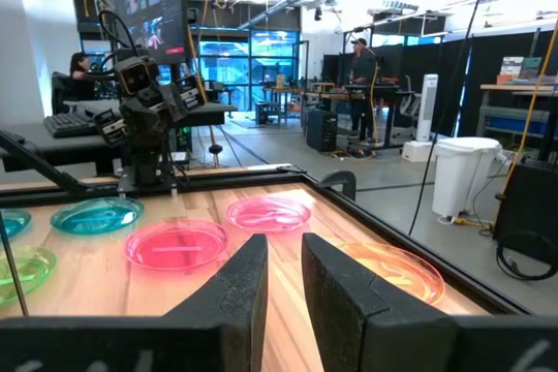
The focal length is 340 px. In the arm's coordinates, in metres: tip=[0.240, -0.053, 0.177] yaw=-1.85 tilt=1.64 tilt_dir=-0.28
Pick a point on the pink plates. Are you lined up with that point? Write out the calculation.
Pink plates: pixel (176, 245)
Where the gripper would land if lowered vertically: below the image
Gap right in the image ≈ -0.130 m
Gap up in the image ≈ 0.375 m
Image right, in the arm's axes = (cos(yaw), sin(yaw)) = (cos(-1.85), sin(-1.85)) = (-0.276, -0.961)
Image up, in the arm's axes = (-sin(yaw), cos(yaw)) = (0.961, -0.276)
Move = gap right × image right + gap up × image up = -0.130 × (-0.276, -0.961) + 0.375 × (0.961, -0.276) = (0.396, 0.021) m
Goal = tip + move = (0.240, -0.053) + (0.396, 0.021) = (0.636, -0.032) m
Length of the move = √(0.396² + 0.021²) = 0.397 m
Lined up (within 0.02 m)? 0.397 ≥ 0.02, so no
